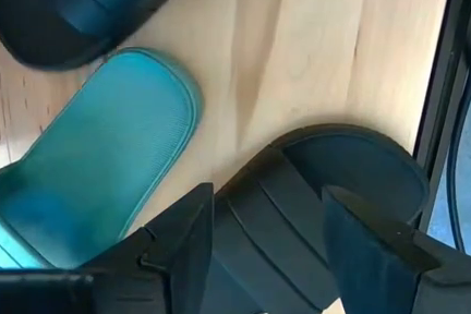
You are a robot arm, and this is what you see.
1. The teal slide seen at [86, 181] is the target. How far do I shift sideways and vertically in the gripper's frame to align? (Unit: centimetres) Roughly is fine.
Go 12 cm left and 6 cm down.
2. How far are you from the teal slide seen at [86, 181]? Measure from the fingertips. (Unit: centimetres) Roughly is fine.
19 cm, roughly.
